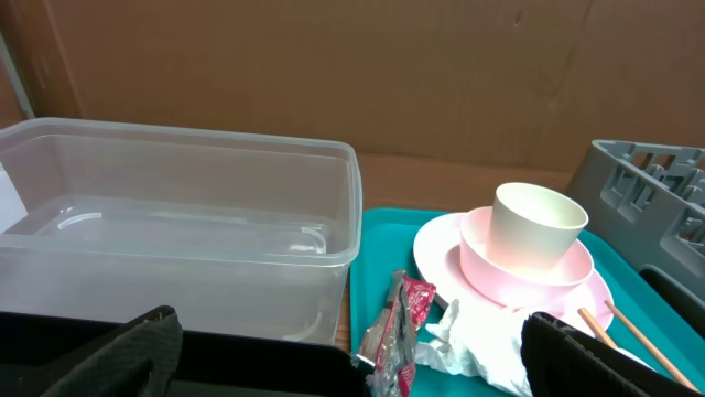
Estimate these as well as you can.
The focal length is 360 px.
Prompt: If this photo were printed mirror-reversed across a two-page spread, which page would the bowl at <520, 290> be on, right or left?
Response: Left.

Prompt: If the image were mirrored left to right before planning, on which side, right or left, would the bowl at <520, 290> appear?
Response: Left.

